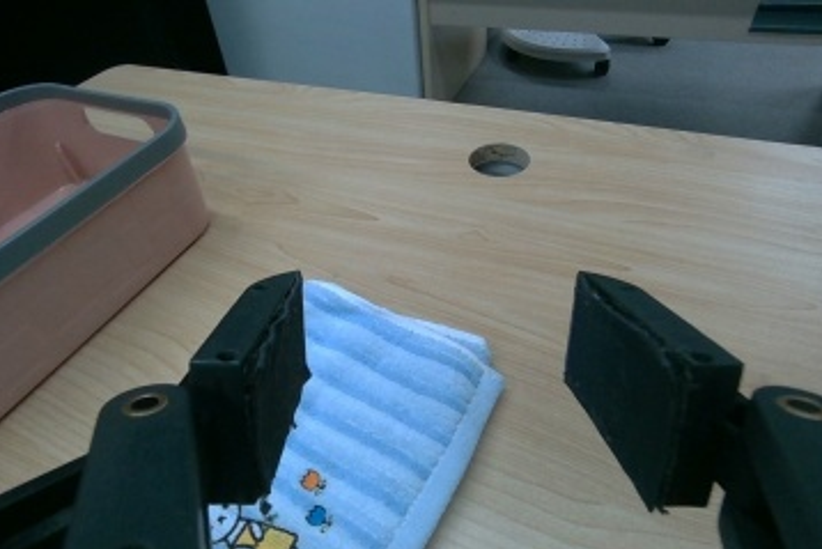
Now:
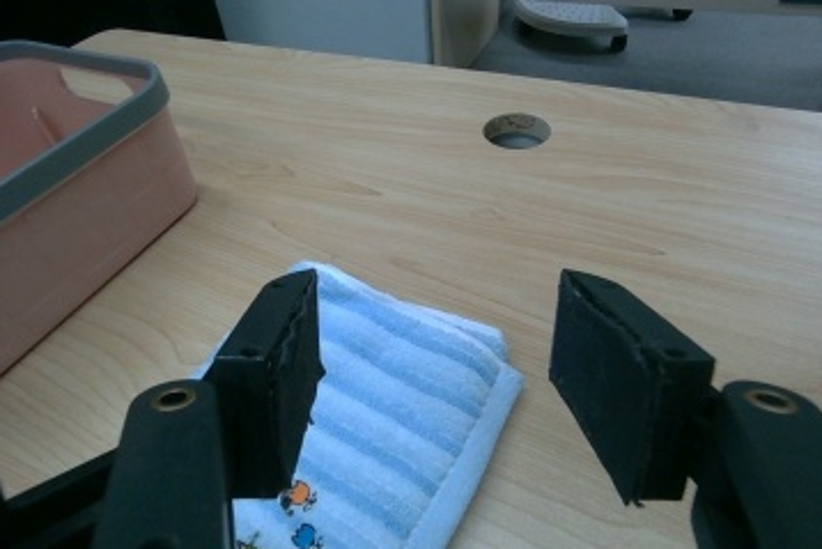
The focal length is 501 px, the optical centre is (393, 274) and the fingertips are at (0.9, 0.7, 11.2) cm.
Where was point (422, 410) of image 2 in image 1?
[416, 408]
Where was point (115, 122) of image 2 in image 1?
[141, 160]
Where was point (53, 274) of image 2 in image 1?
[85, 294]
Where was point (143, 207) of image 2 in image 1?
[162, 233]
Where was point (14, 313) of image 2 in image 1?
[51, 329]
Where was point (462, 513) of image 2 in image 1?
[451, 494]
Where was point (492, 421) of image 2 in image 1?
[477, 416]
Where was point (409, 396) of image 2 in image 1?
[405, 396]
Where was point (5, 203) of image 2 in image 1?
[48, 232]
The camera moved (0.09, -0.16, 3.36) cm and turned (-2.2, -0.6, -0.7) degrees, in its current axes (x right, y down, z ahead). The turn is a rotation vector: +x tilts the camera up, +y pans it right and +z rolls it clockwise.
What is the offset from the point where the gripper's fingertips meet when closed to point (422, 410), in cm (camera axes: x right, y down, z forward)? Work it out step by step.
In image 1: (416, 408)
Lens distortion: small
With the camera's turn undone = (416, 408) rotated by (2.2, 0.6, 0.7) degrees = (420, 388)
Disparity in y = 388 - 410 = -22 px
Pixels from centre = 388 - 274 = 114 px
Depth = (focal length * move down - pixels from centre * move ahead) / disparity = (501 * (-0.16) - 114 * 3.36) / (-22) = (-80.16 - 383.04) / (-22) = -463.2 / (-22) = 21.1 cm
Right of the camera = (x - centre x) * depth / focal length = (422 - 393) * 21.1 / 501 = 1.2 cm
Down from the camera = (y - centre y) * depth / focal length = (410 - 274) * 21.1 / 501 = 5.7 cm
From the fingertips = (right, down, depth) - fingertips = (1.2, 5.7, 21.1) - (0.9, 0.7, 11.2) = (0.3, 5.0, 9.9) cm
Would closing now pinch that exact spot? no
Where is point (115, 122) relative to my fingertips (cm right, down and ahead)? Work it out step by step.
In image 1: (141, 160)
Lens distortion: small
With the camera's turn undone = (141, 160) rotated by (2.2, 0.6, 0.7) degrees = (147, 137)
Disparity in x = 147 - 115 = 32 px
Pixels from centre = 147 - 393 = -246 px
Depth = (focal length * move right - pixels from centre * move ahead) / disparity = (501 * 0.09 - (-246) * 3.36) / 32 = (45.09 - (-826.56)) / 32 = 871.65 / 32 = 27.2 cm
Right of the camera = (x - centre x) * depth / focal length = (115 - 393) * 27.2 / 501 = -15.1 cm
Down from the camera = (y - centre y) * depth / focal length = (122 - 274) * 27.2 / 501 = -8.3 cm
From the fingertips = (right, down, depth) - fingertips = (-15.1, -8.3, 27.2) - (0.9, 0.7, 11.2) = (-16.0, -9.0, 16.0) cm
Would closing now pinch that exact spot? no
